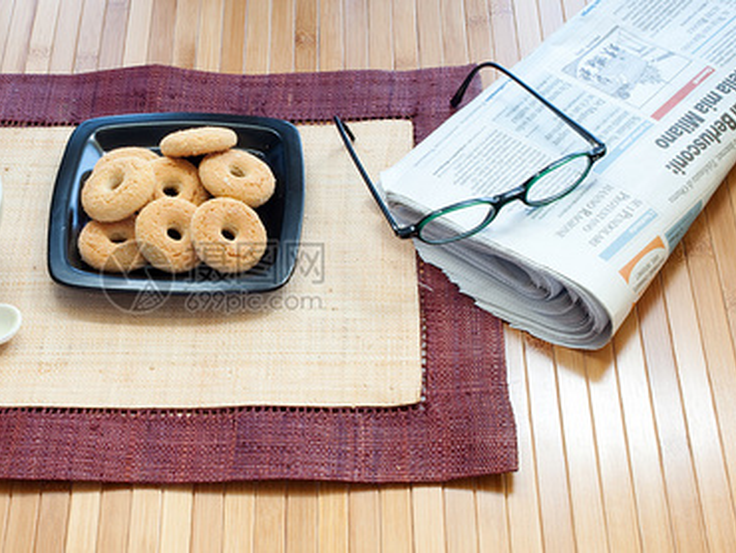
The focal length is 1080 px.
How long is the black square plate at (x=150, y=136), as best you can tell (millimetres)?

152

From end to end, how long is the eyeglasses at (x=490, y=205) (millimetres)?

138

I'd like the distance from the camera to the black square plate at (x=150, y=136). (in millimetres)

683

